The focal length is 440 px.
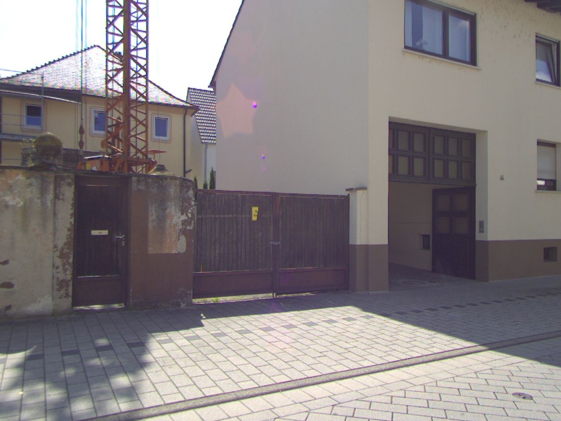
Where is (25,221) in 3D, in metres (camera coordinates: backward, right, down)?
(-6.29, -3.72, 0.15)

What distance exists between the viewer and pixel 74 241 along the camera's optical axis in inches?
271

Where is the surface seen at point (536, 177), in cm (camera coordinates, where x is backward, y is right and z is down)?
(-1311, 760, -93)

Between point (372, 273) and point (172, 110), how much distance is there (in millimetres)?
18934

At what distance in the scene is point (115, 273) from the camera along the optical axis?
23.5 ft

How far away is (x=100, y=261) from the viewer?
7.03 metres

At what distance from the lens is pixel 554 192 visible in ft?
41.0

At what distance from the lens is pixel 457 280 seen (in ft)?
35.2

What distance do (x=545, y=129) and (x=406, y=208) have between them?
4298 millimetres

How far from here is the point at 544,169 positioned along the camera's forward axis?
12.6 metres

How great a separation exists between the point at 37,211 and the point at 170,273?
7.27ft

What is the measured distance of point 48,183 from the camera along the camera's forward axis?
647 centimetres

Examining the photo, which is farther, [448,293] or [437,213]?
[437,213]

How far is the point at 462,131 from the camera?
11255mm

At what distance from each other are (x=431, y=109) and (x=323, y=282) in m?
4.64

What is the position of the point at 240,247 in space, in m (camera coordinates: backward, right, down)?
(-8.21, -0.75, 0.67)

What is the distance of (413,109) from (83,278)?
7539 mm

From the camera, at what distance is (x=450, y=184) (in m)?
11.9

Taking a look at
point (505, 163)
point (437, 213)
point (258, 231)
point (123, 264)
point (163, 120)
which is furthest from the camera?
point (163, 120)

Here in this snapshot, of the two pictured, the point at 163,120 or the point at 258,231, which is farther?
the point at 163,120

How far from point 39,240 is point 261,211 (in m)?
3.82

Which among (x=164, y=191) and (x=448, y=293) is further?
(x=448, y=293)

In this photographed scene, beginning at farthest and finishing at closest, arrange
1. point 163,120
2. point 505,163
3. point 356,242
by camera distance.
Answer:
point 163,120
point 505,163
point 356,242
